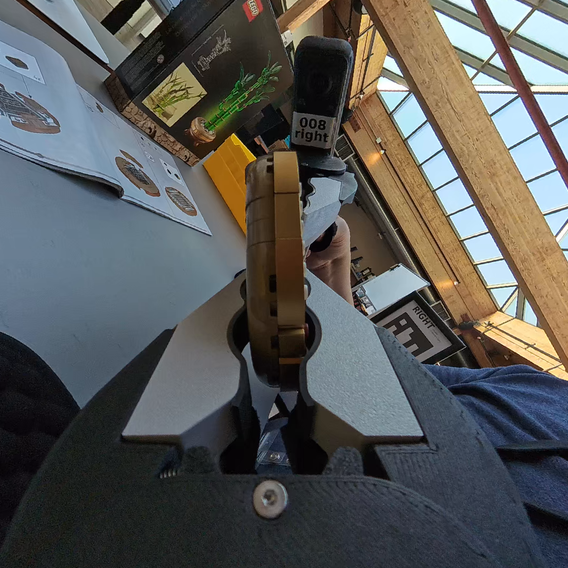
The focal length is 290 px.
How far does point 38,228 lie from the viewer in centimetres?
20.6

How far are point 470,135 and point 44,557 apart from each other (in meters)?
5.21

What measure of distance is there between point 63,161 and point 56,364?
192 millimetres

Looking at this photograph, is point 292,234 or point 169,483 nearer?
point 169,483

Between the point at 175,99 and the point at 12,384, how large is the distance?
48.2cm

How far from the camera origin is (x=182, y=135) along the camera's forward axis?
53.3cm

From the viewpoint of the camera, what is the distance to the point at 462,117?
4.08m

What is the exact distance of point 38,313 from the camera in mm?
174

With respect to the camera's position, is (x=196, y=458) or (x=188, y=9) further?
(x=188, y=9)

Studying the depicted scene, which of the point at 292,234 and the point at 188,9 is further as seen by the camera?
the point at 188,9

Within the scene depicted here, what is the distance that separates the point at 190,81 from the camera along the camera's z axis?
0.46 meters

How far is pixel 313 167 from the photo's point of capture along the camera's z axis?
0.821 feet

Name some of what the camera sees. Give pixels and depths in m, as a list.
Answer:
- grey table (46, 270): 0.195 m

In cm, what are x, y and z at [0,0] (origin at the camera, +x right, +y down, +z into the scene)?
(-30.6, -30.3, 32.1)

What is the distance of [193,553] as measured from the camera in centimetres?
4.2

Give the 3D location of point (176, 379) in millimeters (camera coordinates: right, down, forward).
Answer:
(-29, 26, 76)

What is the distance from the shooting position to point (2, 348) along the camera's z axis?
0.13 meters

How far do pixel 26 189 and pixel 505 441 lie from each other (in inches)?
17.93
